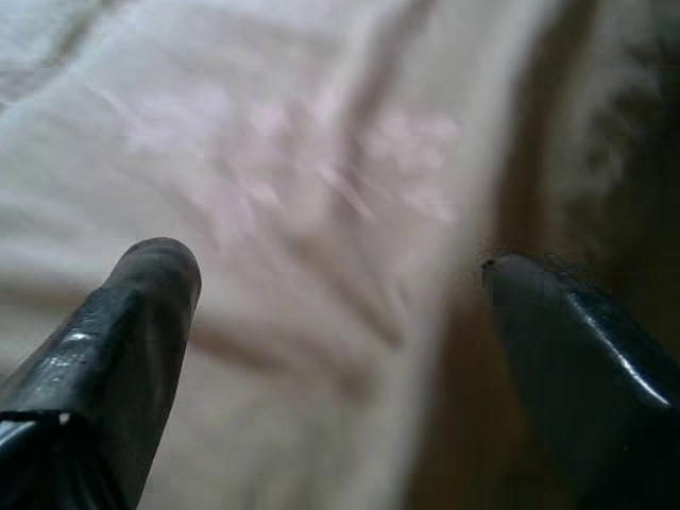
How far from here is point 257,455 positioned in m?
0.125

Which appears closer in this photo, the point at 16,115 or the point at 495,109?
the point at 495,109

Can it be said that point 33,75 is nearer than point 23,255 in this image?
No

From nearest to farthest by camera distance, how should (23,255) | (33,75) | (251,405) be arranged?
(251,405) → (23,255) → (33,75)

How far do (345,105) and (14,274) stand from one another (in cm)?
15.2

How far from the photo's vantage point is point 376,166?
0.164 metres

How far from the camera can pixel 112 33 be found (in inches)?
9.38

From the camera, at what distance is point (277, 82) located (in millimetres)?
197

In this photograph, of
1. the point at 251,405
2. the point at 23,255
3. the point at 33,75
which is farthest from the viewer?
the point at 33,75

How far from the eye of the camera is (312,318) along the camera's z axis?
14.0 cm

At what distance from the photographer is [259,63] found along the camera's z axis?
0.674 feet

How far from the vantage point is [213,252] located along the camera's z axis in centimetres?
16.2

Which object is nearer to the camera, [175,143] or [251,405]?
[251,405]

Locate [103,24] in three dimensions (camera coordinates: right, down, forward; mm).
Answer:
(-135, -128, 244)

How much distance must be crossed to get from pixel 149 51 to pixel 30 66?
0.236ft

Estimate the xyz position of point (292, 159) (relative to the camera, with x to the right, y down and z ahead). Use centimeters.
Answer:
(-2.0, -3.6, 17.5)

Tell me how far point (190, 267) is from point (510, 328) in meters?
0.072

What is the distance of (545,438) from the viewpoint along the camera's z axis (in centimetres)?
7.7

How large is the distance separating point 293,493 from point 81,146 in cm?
18.0

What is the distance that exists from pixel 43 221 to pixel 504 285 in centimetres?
18.8

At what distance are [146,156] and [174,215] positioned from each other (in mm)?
39

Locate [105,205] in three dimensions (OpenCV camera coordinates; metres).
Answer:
(-0.100, -0.018, 0.182)

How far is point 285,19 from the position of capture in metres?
0.216
